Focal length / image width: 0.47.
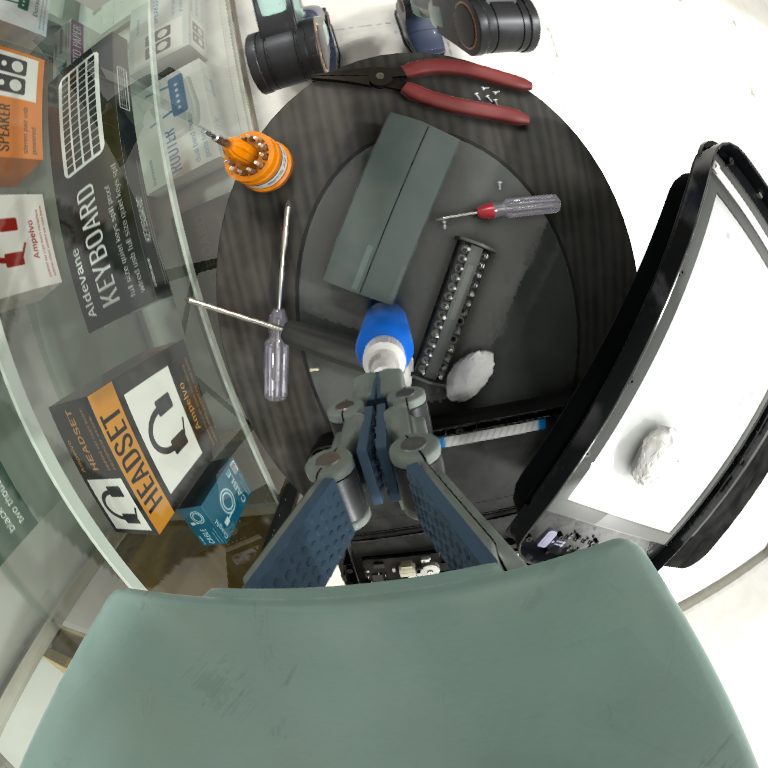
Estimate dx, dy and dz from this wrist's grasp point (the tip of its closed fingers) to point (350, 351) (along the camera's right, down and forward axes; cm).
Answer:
(-3.0, -4.1, 15.7)

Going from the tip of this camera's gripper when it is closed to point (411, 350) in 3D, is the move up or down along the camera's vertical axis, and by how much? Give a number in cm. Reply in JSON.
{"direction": "up", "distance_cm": 3.4}

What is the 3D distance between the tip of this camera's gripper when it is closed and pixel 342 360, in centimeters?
16.8

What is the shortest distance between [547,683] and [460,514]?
0.052 m

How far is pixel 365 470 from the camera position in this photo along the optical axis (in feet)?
0.385

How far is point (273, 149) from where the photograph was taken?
0.793 feet

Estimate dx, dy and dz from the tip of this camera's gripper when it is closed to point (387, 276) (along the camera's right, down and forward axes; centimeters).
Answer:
(0.4, -10.3, 12.7)

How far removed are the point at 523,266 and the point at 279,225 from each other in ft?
0.795

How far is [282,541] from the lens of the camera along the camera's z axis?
3.19 inches

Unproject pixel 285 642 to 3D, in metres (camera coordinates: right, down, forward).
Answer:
(-0.013, 0.034, 0.037)

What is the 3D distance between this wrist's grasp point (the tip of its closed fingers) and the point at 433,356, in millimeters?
185

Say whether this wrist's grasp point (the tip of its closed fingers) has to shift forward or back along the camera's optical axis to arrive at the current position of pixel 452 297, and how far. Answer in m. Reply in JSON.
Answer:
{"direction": "forward", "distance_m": 0.153}

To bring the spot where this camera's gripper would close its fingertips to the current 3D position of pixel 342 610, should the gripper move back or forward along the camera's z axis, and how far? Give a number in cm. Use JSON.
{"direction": "back", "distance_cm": 12.9}

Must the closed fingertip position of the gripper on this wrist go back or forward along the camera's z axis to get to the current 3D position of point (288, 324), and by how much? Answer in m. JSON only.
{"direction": "forward", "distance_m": 0.149}

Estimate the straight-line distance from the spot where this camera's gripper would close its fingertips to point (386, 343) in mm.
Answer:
65

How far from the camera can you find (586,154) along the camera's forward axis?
27.6 centimetres

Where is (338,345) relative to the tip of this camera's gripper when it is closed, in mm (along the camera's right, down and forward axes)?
(-41, -46, 154)

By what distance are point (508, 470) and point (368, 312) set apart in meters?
0.254

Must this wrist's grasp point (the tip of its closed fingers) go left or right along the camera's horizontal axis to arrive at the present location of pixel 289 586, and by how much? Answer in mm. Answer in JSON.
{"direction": "left", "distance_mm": 23}

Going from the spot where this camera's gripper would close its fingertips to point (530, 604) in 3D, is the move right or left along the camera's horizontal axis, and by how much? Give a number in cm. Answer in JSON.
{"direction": "right", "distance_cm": 1.8}
